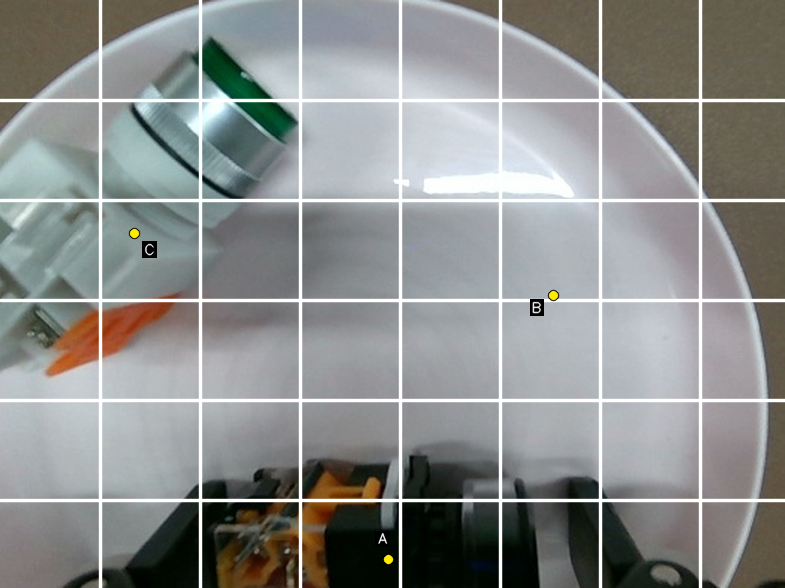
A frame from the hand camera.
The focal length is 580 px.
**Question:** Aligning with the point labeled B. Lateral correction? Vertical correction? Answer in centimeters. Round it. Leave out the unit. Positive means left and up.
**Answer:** [-4, 6]

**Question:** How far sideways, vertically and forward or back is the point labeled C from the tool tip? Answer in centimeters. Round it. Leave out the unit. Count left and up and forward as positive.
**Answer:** [5, 7, -5]

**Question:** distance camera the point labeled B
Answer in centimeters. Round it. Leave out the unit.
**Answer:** 13

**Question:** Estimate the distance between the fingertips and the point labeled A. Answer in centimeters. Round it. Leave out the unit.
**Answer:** 5

